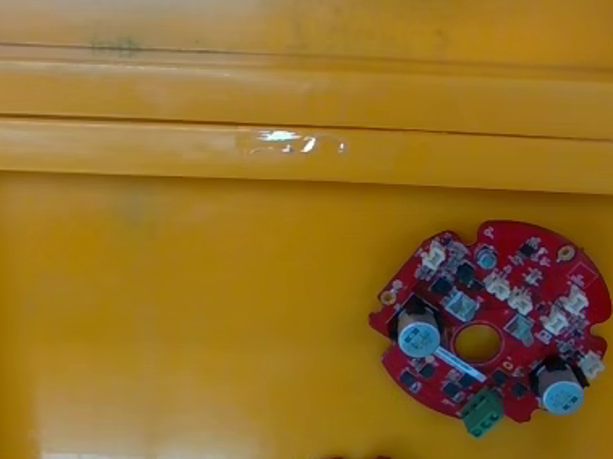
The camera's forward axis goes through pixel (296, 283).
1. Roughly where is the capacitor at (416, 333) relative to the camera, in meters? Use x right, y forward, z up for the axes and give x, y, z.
(0.045, 0.242, -0.019)
